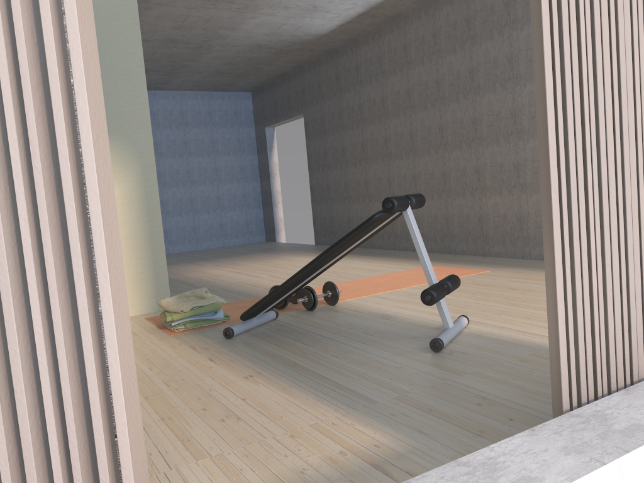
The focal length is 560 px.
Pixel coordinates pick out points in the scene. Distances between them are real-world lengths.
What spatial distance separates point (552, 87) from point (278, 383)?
166cm

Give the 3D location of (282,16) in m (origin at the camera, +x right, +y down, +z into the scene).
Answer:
(-0.44, -2.47, 6.13)

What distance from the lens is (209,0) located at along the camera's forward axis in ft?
17.9

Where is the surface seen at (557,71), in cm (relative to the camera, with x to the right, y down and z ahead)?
(52, -37, 122)

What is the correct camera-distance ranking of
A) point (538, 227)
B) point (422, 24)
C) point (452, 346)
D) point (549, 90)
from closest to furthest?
point (549, 90)
point (452, 346)
point (538, 227)
point (422, 24)

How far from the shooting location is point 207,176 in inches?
389

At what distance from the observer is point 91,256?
0.80 meters

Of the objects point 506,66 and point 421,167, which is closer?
point 506,66

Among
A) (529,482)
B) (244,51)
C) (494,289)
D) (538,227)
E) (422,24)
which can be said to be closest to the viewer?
(529,482)

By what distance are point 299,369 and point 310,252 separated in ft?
17.0

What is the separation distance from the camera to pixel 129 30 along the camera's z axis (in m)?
4.14

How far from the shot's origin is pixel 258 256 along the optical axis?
25.7 feet

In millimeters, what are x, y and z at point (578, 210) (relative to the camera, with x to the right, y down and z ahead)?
(591, -70, 1285)

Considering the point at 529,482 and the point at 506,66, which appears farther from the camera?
the point at 506,66

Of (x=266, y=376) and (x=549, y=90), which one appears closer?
(x=549, y=90)

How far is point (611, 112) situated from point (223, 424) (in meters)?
1.57

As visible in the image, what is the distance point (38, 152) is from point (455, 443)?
1.45m

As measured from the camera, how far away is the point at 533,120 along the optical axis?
16.6 ft

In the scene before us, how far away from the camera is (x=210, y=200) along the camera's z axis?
9935 millimetres

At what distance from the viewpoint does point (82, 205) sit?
777 millimetres

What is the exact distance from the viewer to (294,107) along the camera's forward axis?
8924 mm

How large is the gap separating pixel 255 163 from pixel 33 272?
385 inches

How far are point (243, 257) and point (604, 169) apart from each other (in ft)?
22.3
